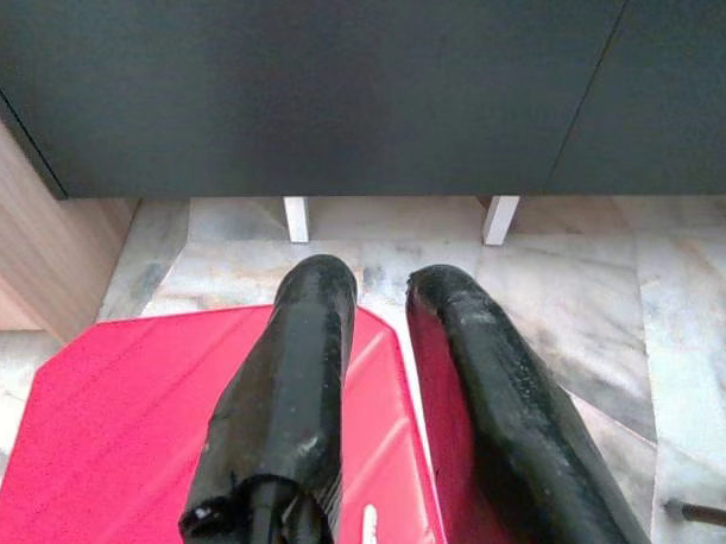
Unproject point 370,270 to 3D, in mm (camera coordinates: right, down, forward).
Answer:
(11, -4, 968)

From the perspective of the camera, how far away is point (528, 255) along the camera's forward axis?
3.295 ft

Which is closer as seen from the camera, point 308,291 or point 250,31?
point 308,291

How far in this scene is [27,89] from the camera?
0.60m

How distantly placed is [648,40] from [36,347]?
104.8 centimetres

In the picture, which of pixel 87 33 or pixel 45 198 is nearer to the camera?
pixel 87 33

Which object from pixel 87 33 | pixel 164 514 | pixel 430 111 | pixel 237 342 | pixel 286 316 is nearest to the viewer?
pixel 286 316

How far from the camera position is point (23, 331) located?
2.798 ft

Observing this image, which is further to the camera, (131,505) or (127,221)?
(127,221)

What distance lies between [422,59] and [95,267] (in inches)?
26.96

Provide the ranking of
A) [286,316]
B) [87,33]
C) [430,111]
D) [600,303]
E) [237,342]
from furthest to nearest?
1. [600,303]
2. [430,111]
3. [87,33]
4. [237,342]
5. [286,316]

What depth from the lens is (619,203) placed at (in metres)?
1.11

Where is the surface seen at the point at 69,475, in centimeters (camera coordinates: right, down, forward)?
(-18.9, 13.1, 30.4)

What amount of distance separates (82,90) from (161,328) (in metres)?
0.42

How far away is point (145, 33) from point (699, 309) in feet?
3.43

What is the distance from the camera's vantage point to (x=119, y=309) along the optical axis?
89.6cm

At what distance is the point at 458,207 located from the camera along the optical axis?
1.08 m

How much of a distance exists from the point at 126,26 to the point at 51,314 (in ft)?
1.53

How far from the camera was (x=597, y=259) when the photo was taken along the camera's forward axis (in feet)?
3.30

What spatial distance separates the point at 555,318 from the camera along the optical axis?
914mm

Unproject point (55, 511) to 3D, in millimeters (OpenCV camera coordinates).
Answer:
(-190, 148, 292)

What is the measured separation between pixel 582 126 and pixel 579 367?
419 mm

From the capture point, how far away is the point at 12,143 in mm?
665
